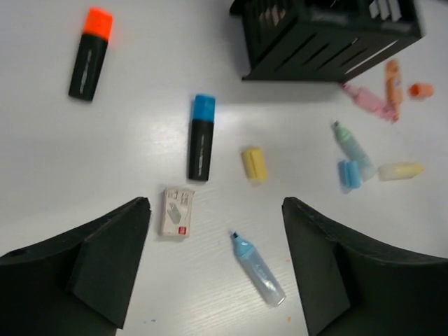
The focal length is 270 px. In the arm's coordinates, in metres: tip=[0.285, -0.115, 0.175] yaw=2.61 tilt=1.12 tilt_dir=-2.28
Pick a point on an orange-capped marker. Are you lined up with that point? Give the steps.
Orange-capped marker: at (92, 53)
Where the gripper would land if it went straight down: (168, 214)
Error right in the image: about -0.089 m
Error up in the image: about 0.167 m
Image right, in the arm's axes = (cos(yaw), sin(yaw)) = (cos(2.61), sin(2.61)) = (-0.862, 0.507)
Image up, in the arm's axes = (-sin(yaw), cos(yaw)) = (-0.507, -0.862)
Move = error right * image right + error up * image up = -0.089 * (-0.862, 0.507) + 0.167 * (-0.507, -0.862) = (-0.008, -0.189) m
Target = tip + move = (0.285, -0.115) + (-0.008, -0.189) = (0.277, -0.304) m
Distance to move = sqrt((-0.008)^2 + (-0.189)^2) = 0.189 m
Lined up (within 0.02 m)? 0.189 >= 0.02, so no
